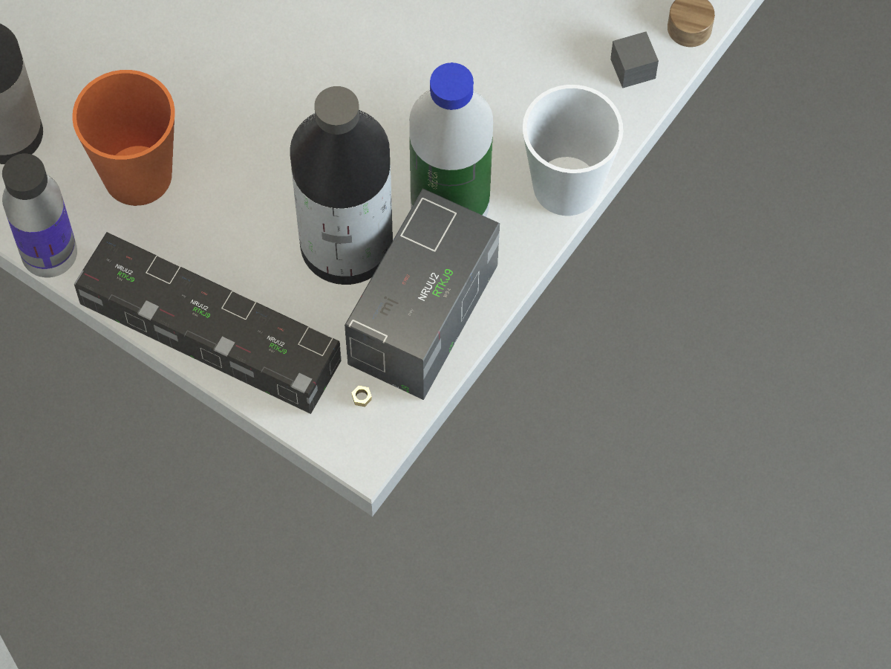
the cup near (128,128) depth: 1.9 meters
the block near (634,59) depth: 1.9 meters
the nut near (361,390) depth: 1.8 meters
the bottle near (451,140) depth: 1.7 meters
